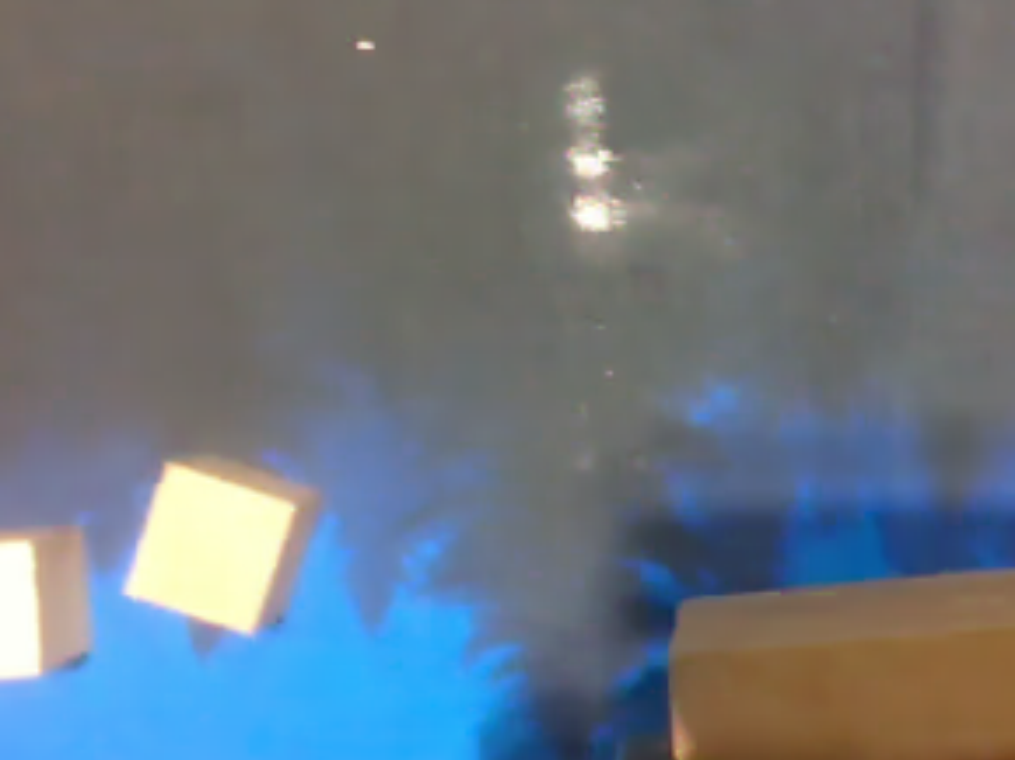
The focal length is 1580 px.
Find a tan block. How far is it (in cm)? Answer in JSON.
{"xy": [236, 513], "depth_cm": 34.1}
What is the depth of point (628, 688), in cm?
37.0
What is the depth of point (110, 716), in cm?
37.0
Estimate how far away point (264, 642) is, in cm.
37.0
